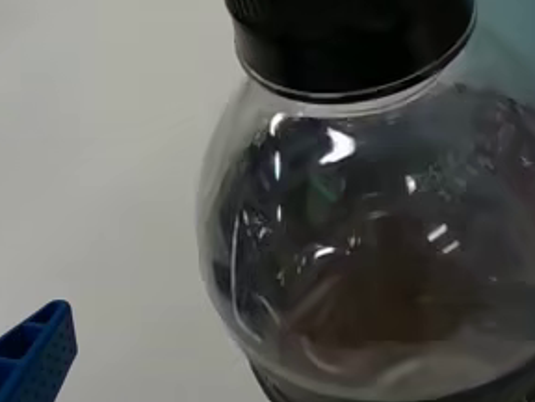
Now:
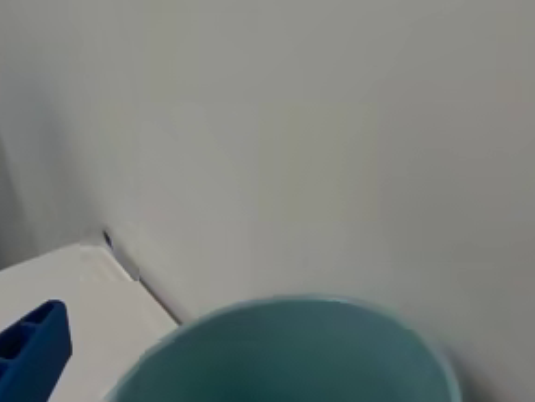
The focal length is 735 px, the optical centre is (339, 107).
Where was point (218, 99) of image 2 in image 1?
out of view
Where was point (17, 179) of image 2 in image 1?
out of view
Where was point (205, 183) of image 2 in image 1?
out of view
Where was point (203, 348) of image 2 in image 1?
out of view
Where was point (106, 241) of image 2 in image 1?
out of view
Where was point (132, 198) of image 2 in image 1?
out of view
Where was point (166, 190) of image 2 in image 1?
out of view
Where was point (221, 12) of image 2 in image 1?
out of view
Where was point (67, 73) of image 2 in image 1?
out of view
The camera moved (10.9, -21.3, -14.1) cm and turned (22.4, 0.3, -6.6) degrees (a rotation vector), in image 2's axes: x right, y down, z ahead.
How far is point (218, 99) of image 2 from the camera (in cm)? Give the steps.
In image 1: out of view, so can't triangulate
Estimated depth ≈ 53.9 cm
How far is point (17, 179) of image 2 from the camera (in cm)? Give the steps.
In image 1: out of view, so can't triangulate
Estimated depth ≈ 138.5 cm
